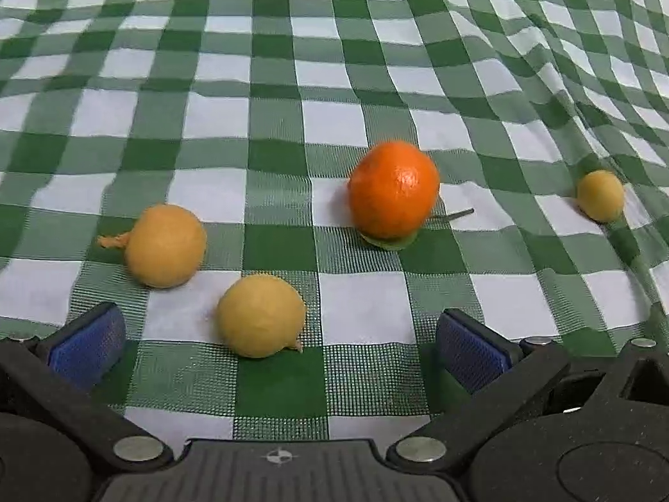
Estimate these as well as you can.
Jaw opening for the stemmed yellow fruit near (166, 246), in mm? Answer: 30
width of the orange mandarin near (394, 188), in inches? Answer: 1.4
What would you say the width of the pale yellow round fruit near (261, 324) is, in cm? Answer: 2.8
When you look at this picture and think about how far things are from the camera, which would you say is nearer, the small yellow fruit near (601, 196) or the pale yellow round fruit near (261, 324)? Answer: pale yellow round fruit
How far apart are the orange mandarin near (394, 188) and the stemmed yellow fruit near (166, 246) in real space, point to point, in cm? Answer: 8.3
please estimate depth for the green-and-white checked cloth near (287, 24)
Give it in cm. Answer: 32.9
